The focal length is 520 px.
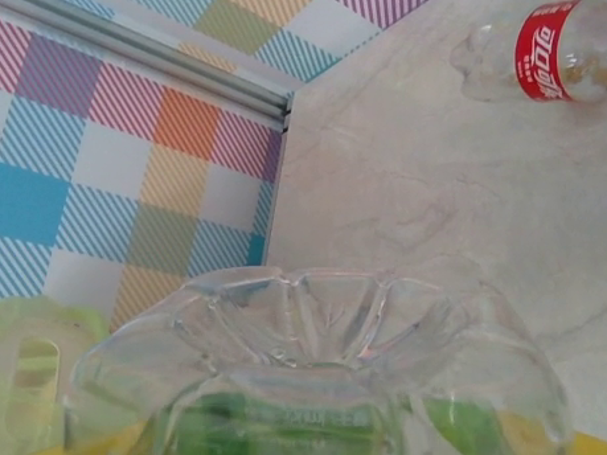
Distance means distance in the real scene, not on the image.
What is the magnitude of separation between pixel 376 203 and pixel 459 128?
112 mm

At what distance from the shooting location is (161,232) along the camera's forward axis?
0.717 meters

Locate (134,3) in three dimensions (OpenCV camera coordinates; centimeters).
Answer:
(-20.8, -27.5, 64.7)

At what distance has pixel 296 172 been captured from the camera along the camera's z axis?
0.683 m

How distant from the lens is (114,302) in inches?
26.36

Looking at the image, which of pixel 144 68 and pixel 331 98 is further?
pixel 144 68

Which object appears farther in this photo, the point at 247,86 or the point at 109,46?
the point at 247,86

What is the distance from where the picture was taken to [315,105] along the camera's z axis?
0.689m

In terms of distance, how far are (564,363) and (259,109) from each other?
608 millimetres

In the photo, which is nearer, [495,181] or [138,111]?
[495,181]

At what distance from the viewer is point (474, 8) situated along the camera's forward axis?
1.544 ft

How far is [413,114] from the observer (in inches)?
19.93

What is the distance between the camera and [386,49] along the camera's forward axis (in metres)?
0.577

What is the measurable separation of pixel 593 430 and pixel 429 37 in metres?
0.381

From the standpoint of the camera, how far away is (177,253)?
725 mm

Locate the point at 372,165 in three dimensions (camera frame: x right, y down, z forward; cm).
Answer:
(7.2, -6.3, 54.3)

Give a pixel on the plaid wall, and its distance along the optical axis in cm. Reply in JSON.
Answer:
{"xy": [87, 89], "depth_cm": 69.2}

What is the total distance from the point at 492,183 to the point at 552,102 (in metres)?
0.070
